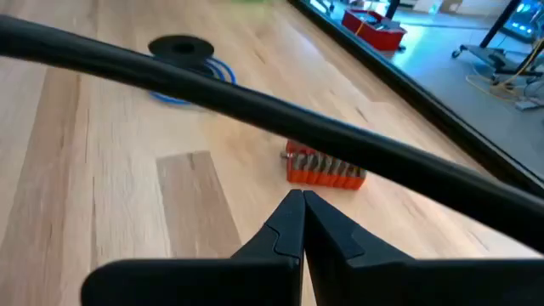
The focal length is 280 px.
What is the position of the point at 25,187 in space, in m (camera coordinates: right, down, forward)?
(-0.170, 0.022, 0.183)

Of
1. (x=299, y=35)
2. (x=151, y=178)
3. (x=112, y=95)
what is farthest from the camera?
(x=299, y=35)

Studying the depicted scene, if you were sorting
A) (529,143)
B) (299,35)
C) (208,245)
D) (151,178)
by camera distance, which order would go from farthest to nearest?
(529,143), (299,35), (151,178), (208,245)

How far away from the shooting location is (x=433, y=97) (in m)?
0.355

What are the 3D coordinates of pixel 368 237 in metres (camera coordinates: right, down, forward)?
(0.022, 0.020, 0.066)

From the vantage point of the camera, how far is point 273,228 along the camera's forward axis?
7.1cm

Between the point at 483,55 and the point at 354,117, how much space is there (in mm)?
3250

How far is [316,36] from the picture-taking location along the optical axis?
481 millimetres

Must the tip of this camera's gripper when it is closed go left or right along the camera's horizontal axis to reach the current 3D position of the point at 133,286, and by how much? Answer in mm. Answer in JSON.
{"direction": "left", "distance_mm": 28}

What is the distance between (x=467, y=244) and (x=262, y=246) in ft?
0.729

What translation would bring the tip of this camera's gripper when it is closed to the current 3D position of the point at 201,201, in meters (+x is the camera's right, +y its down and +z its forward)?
(-0.066, 0.016, 0.089)

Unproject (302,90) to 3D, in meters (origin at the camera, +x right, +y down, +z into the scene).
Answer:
(0.031, -0.079, 0.339)

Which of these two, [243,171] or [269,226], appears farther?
[243,171]

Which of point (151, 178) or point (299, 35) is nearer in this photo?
point (151, 178)

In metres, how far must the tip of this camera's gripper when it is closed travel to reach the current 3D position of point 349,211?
0.121

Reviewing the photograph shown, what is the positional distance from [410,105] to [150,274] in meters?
0.389

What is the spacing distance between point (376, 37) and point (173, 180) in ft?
9.629

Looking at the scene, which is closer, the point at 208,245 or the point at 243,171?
the point at 208,245

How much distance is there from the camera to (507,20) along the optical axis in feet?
9.876

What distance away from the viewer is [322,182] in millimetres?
230

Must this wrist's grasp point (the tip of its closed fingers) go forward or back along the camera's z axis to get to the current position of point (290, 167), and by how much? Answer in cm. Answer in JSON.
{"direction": "forward", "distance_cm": 11.4}

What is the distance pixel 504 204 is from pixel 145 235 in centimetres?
18.4

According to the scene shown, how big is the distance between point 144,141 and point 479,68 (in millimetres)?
3538

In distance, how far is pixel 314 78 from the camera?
0.367 meters

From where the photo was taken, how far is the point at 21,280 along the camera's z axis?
145 millimetres

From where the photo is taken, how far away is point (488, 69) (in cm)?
283.4

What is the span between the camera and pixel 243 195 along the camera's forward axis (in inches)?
8.28
